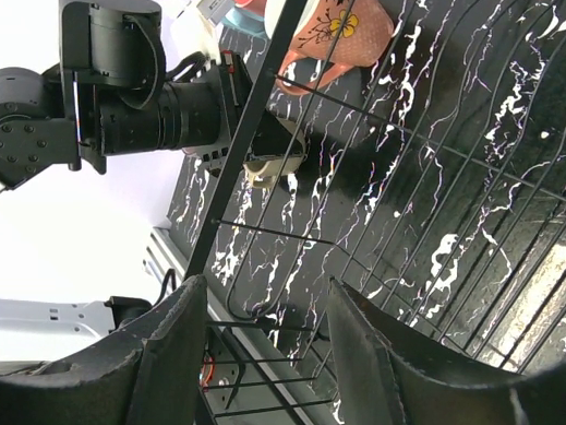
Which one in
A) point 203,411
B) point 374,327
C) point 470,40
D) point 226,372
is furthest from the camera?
point 226,372

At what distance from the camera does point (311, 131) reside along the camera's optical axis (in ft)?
1.603

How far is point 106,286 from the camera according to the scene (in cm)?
82.2

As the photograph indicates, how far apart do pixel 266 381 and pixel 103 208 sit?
1.523 feet

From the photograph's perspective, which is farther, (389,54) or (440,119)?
(389,54)

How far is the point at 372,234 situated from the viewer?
395 mm

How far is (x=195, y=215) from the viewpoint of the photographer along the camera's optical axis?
0.691 meters

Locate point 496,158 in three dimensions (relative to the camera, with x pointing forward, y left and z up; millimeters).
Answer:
(315, -155, 39)

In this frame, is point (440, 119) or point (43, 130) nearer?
point (43, 130)

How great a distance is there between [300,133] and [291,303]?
0.622 feet

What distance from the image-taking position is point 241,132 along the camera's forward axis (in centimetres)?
31.0

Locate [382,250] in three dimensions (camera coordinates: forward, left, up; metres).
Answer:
(0.381, -0.088, -0.034)

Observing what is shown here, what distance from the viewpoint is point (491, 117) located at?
0.322 metres

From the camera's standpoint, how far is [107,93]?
0.323 meters

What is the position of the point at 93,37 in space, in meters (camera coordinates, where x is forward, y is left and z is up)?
(0.295, 0.132, 0.121)

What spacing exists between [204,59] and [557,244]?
0.308m

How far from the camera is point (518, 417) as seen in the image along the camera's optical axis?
1.60 inches

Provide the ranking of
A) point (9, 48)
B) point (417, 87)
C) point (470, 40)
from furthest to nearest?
point (9, 48) > point (417, 87) > point (470, 40)

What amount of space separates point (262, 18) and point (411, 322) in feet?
1.170

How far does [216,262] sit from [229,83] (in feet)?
1.000

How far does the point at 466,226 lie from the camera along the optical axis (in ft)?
1.053

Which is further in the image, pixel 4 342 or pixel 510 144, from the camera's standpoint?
pixel 4 342

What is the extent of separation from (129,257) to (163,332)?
78.2 centimetres
